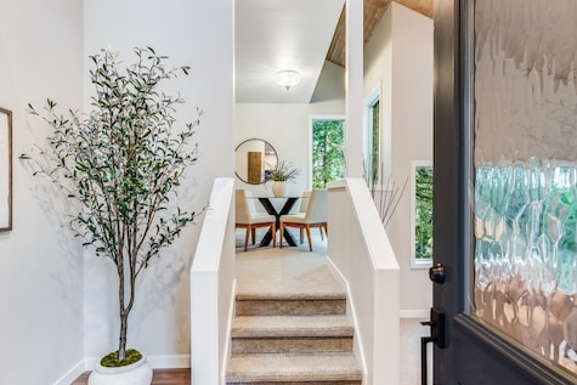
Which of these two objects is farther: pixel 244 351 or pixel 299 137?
pixel 299 137

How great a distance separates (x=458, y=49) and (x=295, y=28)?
3735mm

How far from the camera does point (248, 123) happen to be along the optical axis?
7.06 metres

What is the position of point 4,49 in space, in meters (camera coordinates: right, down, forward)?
(-1.54, -0.77, 2.01)

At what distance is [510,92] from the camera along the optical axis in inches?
30.3

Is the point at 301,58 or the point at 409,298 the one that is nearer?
the point at 409,298

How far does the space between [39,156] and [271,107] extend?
5.14 metres

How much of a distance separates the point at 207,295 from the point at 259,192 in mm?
5060

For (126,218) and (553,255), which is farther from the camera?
(126,218)

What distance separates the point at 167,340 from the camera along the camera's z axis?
274 cm

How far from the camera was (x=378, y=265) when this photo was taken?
2136 mm

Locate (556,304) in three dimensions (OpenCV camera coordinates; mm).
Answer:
(486, 203, 649)

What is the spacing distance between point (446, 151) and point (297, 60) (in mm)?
4548

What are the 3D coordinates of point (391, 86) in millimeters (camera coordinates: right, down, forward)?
(1203, -1223, 4254)

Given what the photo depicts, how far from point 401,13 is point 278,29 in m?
1.43

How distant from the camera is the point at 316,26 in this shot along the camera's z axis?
425cm

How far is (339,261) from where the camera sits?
10.3ft

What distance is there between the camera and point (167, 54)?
282 cm

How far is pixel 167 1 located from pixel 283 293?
2394 millimetres

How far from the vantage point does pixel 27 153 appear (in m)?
2.20

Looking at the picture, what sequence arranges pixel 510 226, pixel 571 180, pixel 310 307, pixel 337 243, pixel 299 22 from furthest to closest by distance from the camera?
1. pixel 299 22
2. pixel 337 243
3. pixel 310 307
4. pixel 510 226
5. pixel 571 180

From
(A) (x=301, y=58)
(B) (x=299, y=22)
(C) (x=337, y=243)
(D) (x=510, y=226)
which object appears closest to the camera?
(D) (x=510, y=226)

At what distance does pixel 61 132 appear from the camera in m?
2.28
